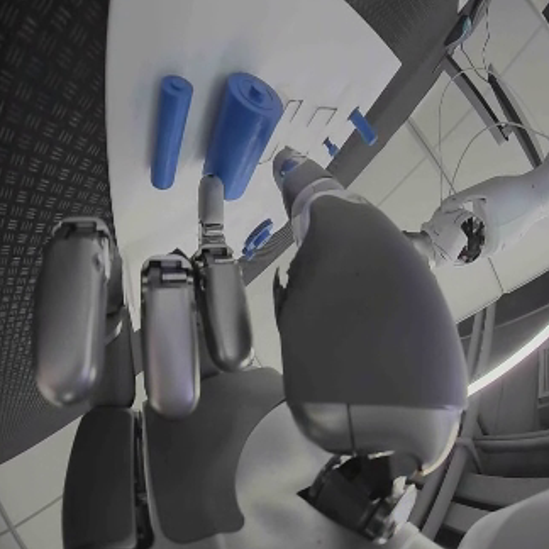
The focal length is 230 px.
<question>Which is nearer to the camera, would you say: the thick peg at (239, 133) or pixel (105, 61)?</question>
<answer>pixel (105, 61)</answer>
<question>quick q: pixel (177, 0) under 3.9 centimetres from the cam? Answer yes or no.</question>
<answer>no</answer>
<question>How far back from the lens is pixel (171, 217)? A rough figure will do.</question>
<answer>17 centimetres</answer>
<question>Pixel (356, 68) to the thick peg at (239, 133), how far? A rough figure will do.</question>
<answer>17 centimetres</answer>
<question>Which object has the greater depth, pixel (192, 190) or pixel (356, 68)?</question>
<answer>pixel (356, 68)</answer>
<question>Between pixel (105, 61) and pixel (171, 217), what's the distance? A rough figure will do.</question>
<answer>12 centimetres</answer>
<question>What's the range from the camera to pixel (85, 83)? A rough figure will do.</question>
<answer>5 centimetres</answer>
